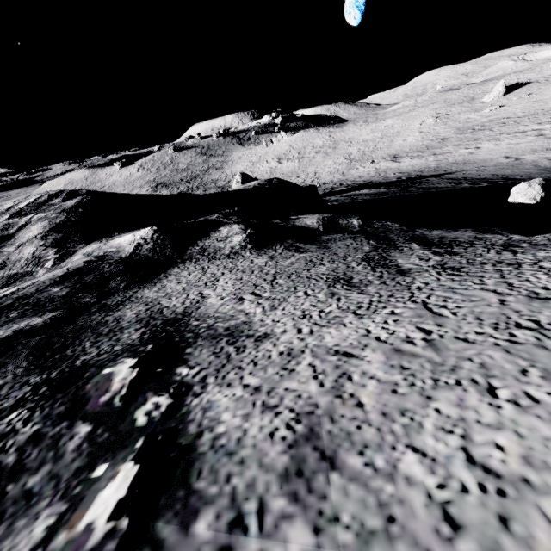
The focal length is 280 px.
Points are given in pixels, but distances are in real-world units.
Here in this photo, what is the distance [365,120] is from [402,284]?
3120 inches

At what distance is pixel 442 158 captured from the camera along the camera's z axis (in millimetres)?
29094

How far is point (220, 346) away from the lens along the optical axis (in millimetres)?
1356

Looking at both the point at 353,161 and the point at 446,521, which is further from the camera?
the point at 353,161

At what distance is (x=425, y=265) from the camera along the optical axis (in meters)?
1.80

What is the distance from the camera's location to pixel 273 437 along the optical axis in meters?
0.82

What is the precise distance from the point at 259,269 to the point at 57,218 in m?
4.26

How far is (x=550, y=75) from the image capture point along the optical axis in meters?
43.4

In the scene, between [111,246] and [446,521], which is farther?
[111,246]

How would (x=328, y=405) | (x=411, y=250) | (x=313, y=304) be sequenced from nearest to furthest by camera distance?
(x=328, y=405) → (x=313, y=304) → (x=411, y=250)

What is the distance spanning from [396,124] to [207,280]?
63.5m

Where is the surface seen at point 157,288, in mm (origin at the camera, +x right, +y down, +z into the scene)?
(-980, 110, 2281)

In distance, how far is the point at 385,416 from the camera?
32.3 inches

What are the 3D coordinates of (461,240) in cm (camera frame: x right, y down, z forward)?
(148, -28, 220)

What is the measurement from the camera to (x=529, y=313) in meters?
1.10

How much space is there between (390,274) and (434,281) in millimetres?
282

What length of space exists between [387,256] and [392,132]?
59159 mm

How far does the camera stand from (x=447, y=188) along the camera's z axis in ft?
44.3

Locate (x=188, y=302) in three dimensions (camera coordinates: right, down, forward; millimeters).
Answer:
(-625, 194, 1971)

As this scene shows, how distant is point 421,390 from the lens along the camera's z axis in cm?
88

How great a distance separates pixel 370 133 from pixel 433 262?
209 feet

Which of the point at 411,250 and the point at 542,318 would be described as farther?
the point at 411,250

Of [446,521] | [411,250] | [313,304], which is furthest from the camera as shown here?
[411,250]
